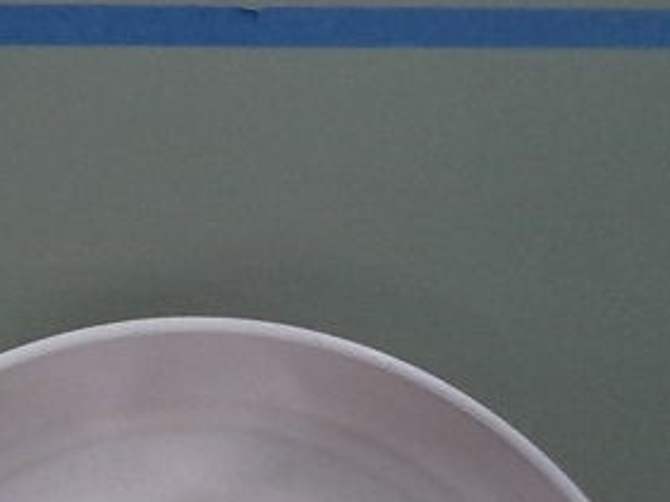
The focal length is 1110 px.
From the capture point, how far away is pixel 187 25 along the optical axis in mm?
257

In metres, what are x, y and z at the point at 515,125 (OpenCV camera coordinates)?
(0.042, -0.029, 0.266)

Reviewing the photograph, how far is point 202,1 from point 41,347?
0.311ft

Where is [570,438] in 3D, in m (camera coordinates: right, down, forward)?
(0.053, 0.042, 0.253)

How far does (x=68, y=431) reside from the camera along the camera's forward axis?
0.220 metres

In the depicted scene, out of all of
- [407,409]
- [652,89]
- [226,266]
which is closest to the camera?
[407,409]

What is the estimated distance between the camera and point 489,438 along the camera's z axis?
0.224 meters

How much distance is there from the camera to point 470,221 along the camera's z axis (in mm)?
260

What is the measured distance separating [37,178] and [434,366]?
98 millimetres

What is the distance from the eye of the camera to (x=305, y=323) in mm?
248

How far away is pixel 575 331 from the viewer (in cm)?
25.9

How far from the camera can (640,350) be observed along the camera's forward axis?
26.0cm

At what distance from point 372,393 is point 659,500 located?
76mm

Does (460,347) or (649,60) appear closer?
(460,347)

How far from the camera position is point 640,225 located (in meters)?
0.267

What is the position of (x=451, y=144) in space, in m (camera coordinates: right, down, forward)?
(0.027, -0.025, 0.263)

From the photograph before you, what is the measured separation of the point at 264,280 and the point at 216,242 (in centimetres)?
1.4

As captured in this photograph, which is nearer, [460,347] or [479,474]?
[479,474]

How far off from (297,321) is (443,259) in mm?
37

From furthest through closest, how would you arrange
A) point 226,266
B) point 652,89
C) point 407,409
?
point 652,89 > point 226,266 > point 407,409

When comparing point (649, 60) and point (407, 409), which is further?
point (649, 60)

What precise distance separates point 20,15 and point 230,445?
109 mm

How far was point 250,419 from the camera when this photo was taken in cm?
22.8
